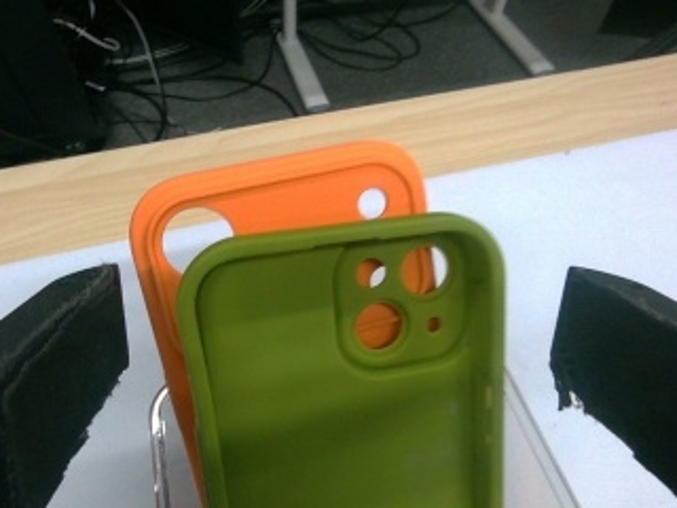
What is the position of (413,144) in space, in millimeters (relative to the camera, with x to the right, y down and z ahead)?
(51, -76, 325)

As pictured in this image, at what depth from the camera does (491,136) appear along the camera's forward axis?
33.6 cm

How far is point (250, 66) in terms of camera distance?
4.711ft

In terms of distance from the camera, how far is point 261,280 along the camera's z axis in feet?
0.330

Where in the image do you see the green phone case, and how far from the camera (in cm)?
[348,371], 11.3 cm

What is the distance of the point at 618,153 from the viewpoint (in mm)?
302

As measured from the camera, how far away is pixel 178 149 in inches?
12.07

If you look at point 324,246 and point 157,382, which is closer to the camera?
point 324,246

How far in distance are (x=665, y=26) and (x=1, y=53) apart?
5.416 feet

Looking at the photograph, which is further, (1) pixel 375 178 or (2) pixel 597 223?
(2) pixel 597 223

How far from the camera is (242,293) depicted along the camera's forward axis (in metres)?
0.100

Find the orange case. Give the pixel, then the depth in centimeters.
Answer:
(273,200), 10.7 centimeters

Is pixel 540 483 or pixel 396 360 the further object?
pixel 540 483

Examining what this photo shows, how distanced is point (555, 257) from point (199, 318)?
21.0 cm

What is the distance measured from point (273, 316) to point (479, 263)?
0.161 feet

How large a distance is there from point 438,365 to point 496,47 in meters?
1.690

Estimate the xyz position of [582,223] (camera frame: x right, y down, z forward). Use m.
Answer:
(0.135, -0.017, 0.266)

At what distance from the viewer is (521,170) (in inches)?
11.28

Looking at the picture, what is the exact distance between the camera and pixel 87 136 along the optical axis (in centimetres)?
112.0
